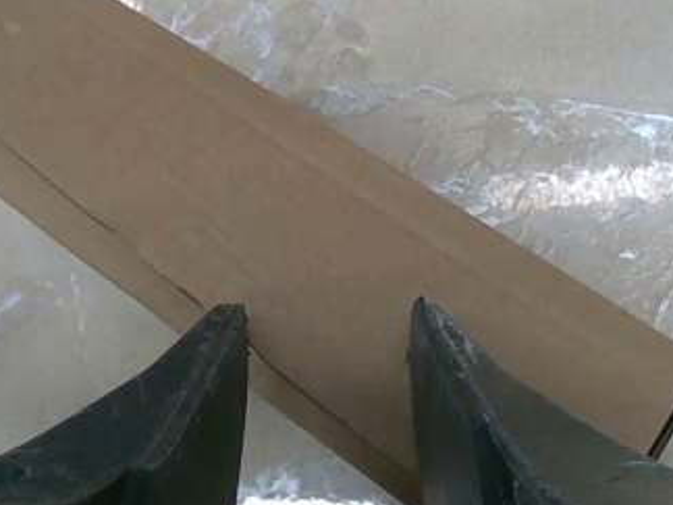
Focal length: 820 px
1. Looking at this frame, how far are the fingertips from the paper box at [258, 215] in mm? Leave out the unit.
28
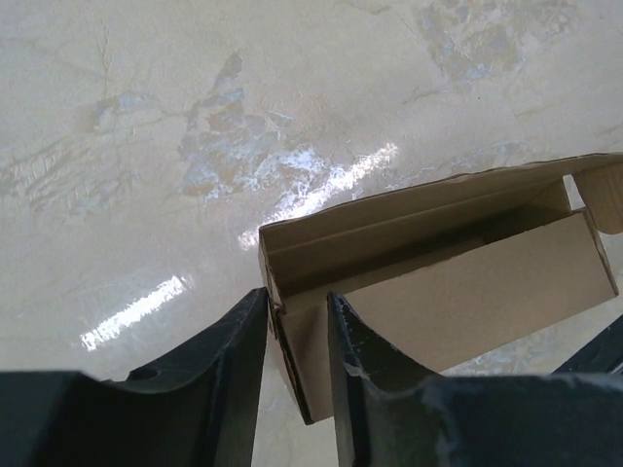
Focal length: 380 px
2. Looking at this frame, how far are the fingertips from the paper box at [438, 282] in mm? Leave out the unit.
76
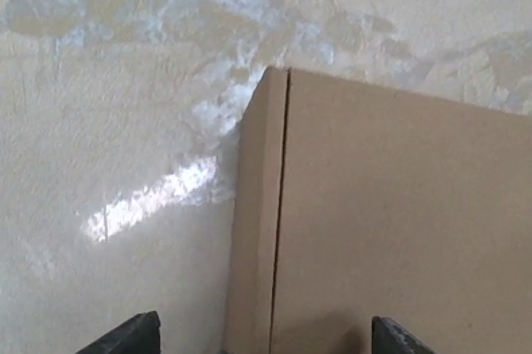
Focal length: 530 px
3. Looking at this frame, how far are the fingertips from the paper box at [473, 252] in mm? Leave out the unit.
73
